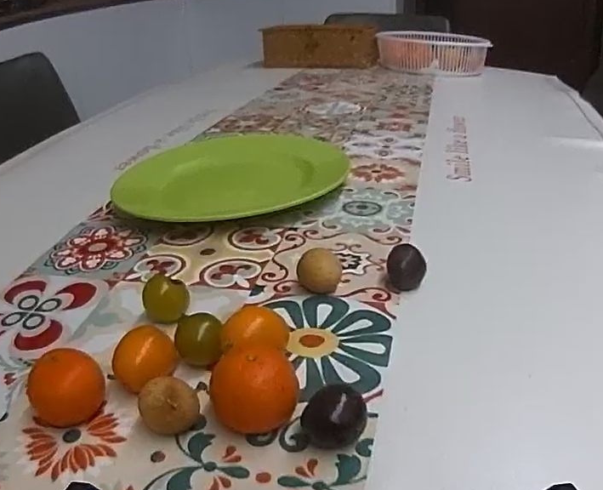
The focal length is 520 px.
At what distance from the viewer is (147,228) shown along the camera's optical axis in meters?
0.432

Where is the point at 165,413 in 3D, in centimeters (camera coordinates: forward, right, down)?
(21.7, -6.1, 7.3)

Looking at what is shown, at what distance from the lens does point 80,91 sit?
1.528m

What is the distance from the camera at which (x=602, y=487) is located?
18.3cm

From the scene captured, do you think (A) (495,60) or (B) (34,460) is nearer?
(B) (34,460)

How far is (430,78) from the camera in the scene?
101.4 cm

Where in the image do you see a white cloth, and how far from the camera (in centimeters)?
[570,342], 27.3 centimeters

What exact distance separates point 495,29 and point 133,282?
96.12 inches

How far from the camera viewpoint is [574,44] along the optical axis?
218.6 centimetres

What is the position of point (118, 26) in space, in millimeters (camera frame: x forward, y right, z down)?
(1681, -644, -796)

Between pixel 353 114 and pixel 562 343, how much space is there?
0.538 m

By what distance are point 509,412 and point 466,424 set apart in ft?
0.079

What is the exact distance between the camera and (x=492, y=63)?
2.361 meters

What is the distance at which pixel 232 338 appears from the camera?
25.0 cm

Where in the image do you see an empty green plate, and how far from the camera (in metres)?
(231, 178), 0.511 metres

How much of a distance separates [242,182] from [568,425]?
36.3 cm

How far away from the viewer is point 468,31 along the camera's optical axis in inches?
91.42

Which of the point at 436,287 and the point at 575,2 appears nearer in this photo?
the point at 436,287

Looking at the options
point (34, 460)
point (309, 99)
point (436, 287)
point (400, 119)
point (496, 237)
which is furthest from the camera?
point (309, 99)
